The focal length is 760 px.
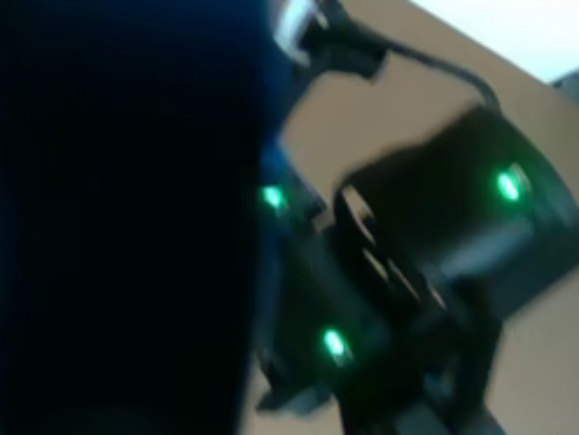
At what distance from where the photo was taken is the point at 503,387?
3.184 feet

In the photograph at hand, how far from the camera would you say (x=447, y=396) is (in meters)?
0.302

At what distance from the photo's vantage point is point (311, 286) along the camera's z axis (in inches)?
11.76

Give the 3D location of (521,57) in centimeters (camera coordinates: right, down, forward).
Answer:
(26.6, -19.0, 95.8)

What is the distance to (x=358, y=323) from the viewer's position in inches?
11.84

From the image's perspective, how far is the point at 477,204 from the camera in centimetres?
29.1

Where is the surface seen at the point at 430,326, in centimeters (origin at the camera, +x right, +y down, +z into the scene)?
(5.0, 4.0, 30.2)

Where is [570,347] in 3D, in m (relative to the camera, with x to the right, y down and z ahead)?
(0.316, 0.148, 0.974)

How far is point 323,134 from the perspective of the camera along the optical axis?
95.9 cm

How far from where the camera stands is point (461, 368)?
0.302 m

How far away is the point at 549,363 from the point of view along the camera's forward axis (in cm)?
97.3

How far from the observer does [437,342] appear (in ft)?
0.992
